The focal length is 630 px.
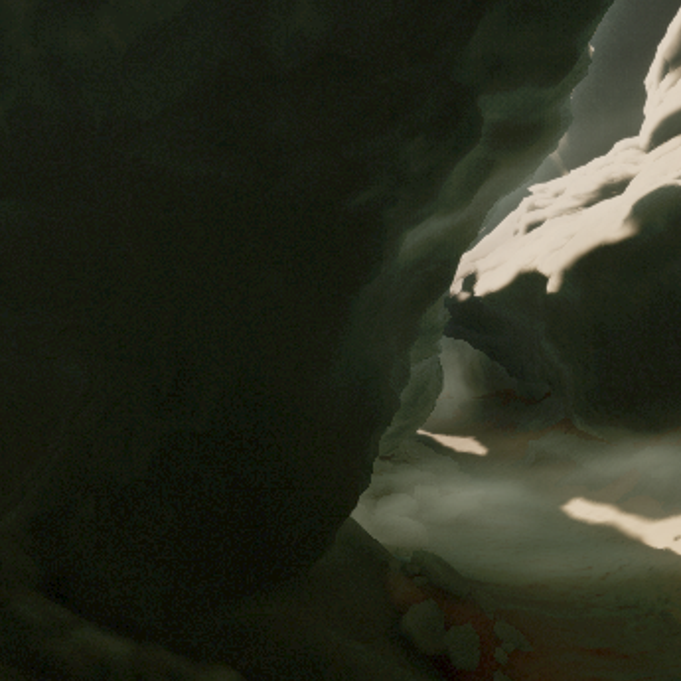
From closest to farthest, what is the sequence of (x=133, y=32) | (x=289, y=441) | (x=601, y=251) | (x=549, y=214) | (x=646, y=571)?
(x=289, y=441)
(x=133, y=32)
(x=646, y=571)
(x=601, y=251)
(x=549, y=214)

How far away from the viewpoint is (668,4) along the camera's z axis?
51315 millimetres

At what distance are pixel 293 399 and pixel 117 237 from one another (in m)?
5.07

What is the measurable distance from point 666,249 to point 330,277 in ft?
49.2

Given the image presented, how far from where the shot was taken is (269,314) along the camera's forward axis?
12089 millimetres

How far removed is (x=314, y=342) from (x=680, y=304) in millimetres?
18393

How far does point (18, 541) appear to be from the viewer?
1092cm

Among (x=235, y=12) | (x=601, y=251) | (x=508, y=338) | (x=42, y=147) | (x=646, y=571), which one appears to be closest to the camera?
(x=235, y=12)

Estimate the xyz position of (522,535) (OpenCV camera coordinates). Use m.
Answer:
(6.23, 6.80, 21.08)

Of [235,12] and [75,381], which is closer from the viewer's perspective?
[75,381]

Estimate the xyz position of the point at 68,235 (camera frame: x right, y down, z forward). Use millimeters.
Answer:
(-5733, -2078, 13624)

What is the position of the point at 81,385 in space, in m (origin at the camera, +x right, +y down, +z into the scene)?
(-4.44, 0.83, 10.68)

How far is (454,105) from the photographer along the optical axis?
42.6 feet

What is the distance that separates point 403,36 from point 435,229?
542 cm

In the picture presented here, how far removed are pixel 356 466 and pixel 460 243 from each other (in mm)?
7998

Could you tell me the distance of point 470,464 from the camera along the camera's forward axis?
3597cm

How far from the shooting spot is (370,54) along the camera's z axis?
1314cm

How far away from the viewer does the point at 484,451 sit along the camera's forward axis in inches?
1522

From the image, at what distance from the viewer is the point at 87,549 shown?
1080 centimetres

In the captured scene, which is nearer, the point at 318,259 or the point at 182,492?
the point at 182,492

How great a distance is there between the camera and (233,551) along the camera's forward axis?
37.4ft

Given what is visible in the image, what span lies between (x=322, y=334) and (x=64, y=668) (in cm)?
729

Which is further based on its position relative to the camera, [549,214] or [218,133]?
[549,214]
